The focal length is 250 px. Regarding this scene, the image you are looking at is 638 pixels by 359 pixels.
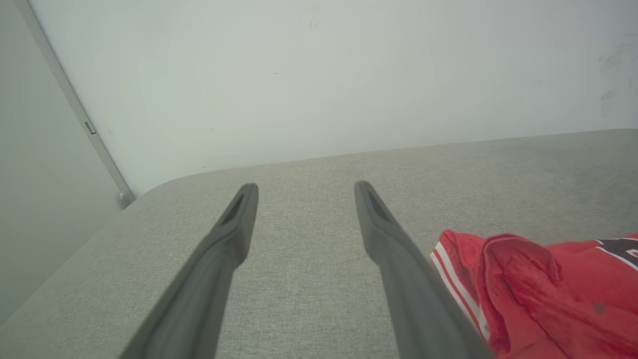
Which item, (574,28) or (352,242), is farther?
(574,28)

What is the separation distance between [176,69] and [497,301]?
2.441ft

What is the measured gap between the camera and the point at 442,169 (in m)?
0.384

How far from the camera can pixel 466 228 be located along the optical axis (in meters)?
0.268

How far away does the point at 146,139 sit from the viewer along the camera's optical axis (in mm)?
701

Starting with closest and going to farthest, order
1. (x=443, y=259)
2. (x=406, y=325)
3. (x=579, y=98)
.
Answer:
(x=406, y=325)
(x=443, y=259)
(x=579, y=98)

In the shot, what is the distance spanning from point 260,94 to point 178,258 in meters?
0.457

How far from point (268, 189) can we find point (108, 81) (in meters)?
0.595

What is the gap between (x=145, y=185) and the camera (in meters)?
0.780

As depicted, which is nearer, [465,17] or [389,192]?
[389,192]

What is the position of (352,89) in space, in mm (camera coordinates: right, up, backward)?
(81, 211, -613)

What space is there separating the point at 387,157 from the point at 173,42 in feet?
1.886

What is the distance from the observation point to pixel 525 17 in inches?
20.75

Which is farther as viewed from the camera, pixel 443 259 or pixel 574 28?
pixel 574 28

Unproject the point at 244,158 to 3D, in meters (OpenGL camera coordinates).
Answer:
(-0.222, 0.040, -0.716)

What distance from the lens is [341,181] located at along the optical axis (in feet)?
1.288

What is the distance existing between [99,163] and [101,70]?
269 mm

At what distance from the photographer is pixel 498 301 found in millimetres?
155

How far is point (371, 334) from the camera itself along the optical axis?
0.193 m

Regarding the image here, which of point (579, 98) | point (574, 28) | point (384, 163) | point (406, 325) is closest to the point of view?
point (406, 325)

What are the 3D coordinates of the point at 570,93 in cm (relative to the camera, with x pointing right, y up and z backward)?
(64.6, 20.4, -59.6)

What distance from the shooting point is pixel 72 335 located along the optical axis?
220 mm

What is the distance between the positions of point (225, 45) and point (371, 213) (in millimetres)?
636
